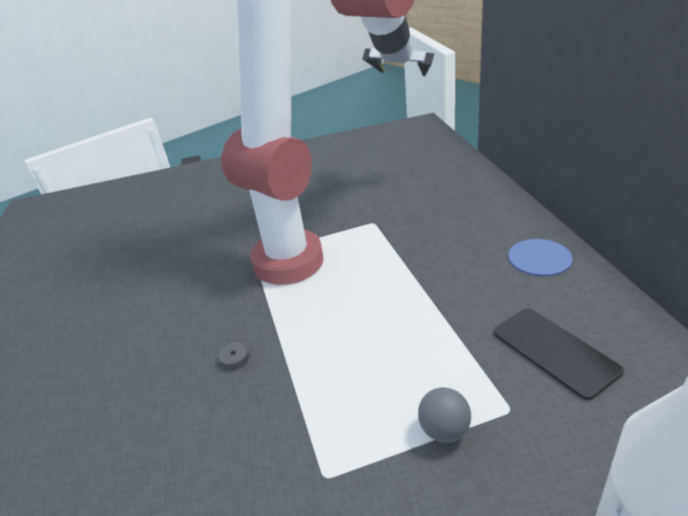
**Question:** The coaster near <540, 257> further away than the ball near <445, 414>?
[A] Yes [B] No
**Answer:** A

**Question:** Distance of the ball near <445, 414> relative to the coaster near <540, 257>?
[A] 1.36m [B] 0.70m [C] 2.64m [D] 0.36m
**Answer:** D

**Question:** Please give distance of the phone near <559, 353> from the surface at <567, 287>.
[A] 0.84m [B] 0.14m [C] 0.25m [D] 0.46m
**Answer:** B

**Question:** Is the surface at <567, 287> nearer to the camera than the phone near <559, 353>, or the other way round?
[A] the phone near <559, 353> [B] the surface at <567, 287>
**Answer:** A

**Question:** Tell which is farther away: the surface at <323, 165> or the surface at <556, 291>.
[A] the surface at <323, 165> [B] the surface at <556, 291>
**Answer:** A

